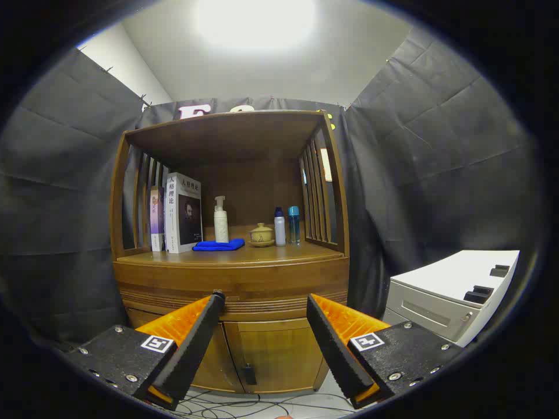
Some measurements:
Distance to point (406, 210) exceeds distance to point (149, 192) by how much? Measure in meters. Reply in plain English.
The depth of point (406, 210) minus the depth of point (149, 192) comes out to 0.444 m.
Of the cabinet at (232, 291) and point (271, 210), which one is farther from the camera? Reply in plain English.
Comparing the cabinet at (232, 291) and point (271, 210), the more distant object is point (271, 210).
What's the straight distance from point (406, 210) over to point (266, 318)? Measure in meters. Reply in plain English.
Taking depth into account, point (406, 210) and point (266, 318) are 1.046 m apart.
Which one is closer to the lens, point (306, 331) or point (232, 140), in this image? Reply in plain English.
Between point (306, 331) and point (232, 140), the one more in the foreground is point (306, 331).
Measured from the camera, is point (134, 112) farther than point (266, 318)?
Yes.
